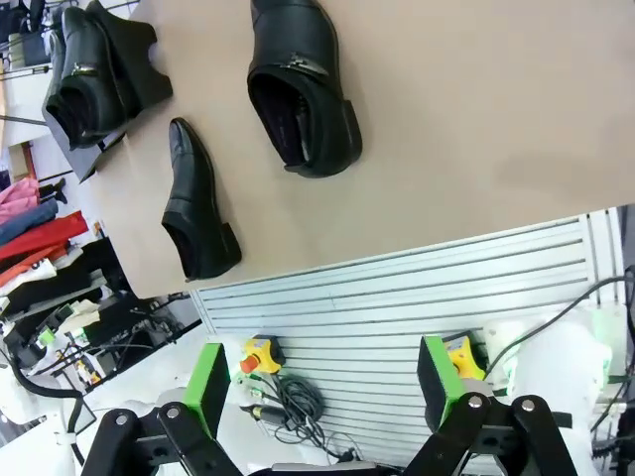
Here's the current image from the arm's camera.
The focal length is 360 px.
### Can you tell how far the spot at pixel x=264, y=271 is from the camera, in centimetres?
I'd estimate 59.1 centimetres.

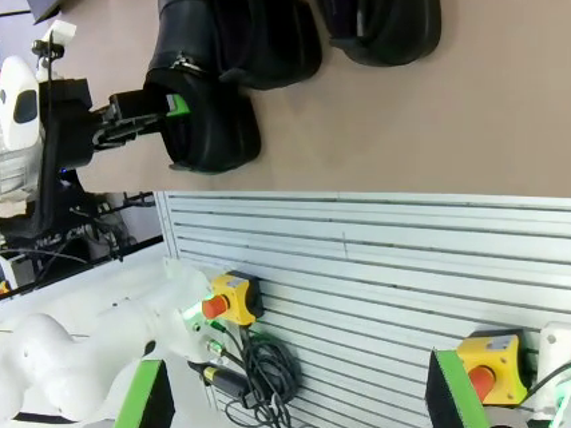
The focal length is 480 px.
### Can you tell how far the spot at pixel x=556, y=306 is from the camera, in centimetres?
I'd estimate 49.0 centimetres.

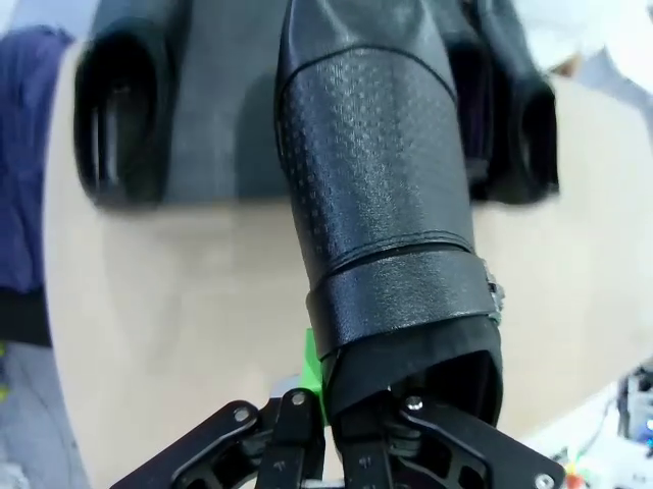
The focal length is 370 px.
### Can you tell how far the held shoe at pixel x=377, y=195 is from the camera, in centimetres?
I'd estimate 10.9 centimetres.

